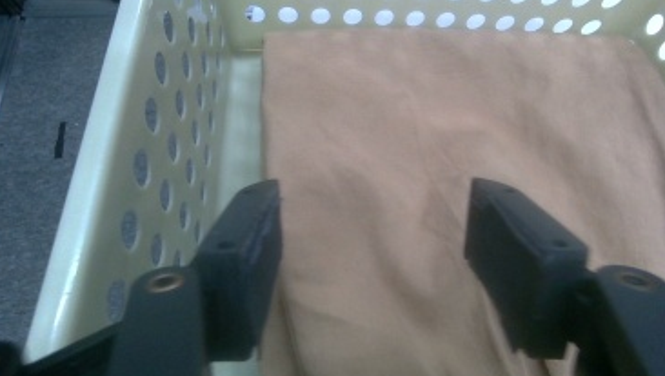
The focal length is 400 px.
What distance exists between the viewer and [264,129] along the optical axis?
165 mm

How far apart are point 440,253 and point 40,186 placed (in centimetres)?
98.9

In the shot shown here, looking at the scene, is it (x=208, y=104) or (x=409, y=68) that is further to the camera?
(x=409, y=68)

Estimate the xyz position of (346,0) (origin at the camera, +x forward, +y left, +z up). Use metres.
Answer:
(0.174, -0.006, 0.083)

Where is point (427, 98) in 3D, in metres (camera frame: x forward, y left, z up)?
(0.174, -0.042, 0.039)

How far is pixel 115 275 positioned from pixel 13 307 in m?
0.933

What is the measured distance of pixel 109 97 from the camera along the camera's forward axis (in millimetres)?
82

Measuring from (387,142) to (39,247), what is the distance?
91.5cm

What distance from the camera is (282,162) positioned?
0.511 ft

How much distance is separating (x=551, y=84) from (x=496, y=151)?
0.043 metres

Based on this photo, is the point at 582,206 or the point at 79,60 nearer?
the point at 582,206

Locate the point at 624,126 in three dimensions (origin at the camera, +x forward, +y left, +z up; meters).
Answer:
(0.162, -0.122, 0.026)

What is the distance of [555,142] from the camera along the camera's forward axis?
0.162m

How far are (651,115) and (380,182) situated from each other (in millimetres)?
119

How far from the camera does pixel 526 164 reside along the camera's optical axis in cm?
16.1

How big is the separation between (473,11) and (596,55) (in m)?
0.062

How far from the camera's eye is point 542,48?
18.5 centimetres

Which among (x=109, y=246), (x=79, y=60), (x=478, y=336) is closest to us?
(x=109, y=246)

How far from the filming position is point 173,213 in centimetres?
11.1

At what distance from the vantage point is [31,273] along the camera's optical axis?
2.605ft

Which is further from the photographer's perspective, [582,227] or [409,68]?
[409,68]

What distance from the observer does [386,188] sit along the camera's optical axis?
0.500ft

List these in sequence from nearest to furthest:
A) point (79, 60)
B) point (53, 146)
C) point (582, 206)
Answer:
1. point (582, 206)
2. point (53, 146)
3. point (79, 60)
